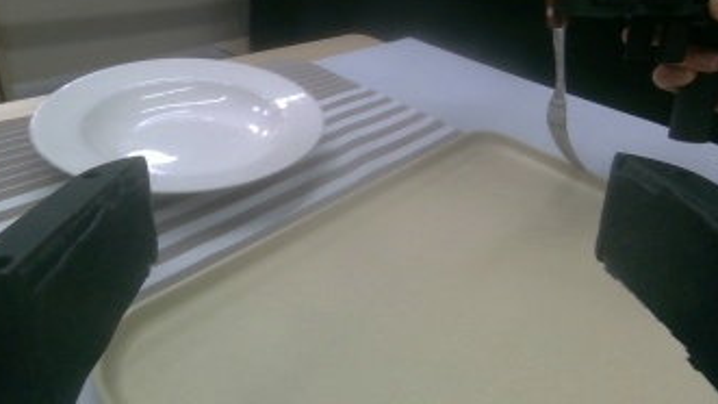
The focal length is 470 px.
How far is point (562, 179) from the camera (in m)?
0.400
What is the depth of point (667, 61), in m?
0.299
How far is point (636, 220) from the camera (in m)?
0.081
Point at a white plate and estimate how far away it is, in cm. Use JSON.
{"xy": [220, 122], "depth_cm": 41.4}
